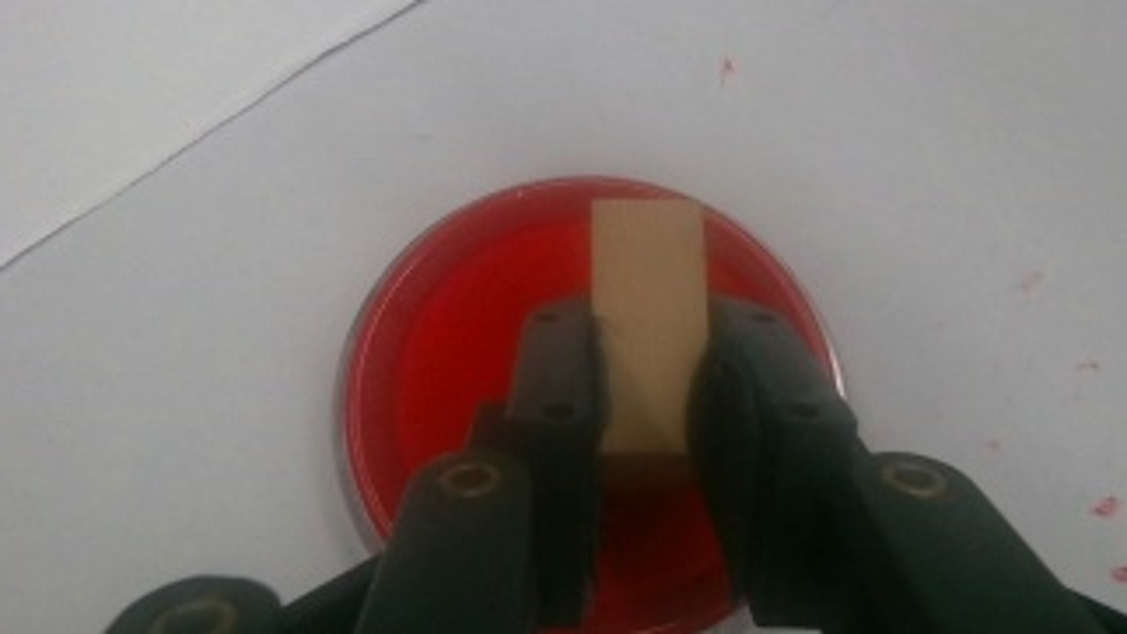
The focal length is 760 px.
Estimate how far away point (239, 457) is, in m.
0.13
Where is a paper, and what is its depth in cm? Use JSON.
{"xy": [64, 43], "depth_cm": 15.4}
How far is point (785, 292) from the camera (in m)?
0.12
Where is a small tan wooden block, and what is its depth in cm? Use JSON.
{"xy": [645, 229], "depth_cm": 9.7}
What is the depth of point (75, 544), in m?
0.12
